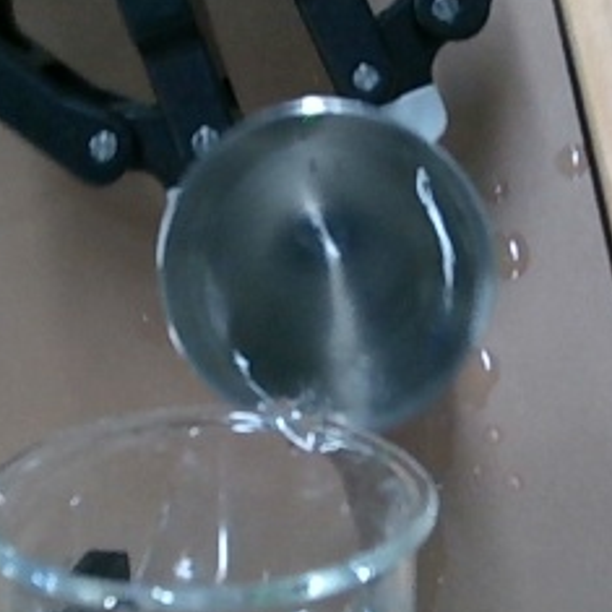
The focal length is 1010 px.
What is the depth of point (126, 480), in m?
0.174
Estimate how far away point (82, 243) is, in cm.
29.8
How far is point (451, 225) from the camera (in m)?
0.156
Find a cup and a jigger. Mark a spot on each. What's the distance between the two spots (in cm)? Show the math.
Cup: pixel (201, 566), depth ≈ 15.4 cm
Jigger: pixel (324, 240), depth ≈ 16.0 cm
Difference across the image ≈ 5.3 cm
Depth difference = 16.0 - 15.4 = 0.6 cm
Distance = √(difference across the image² + depth difference²) = √(5.3² + 0.6²) = 5.3 cm
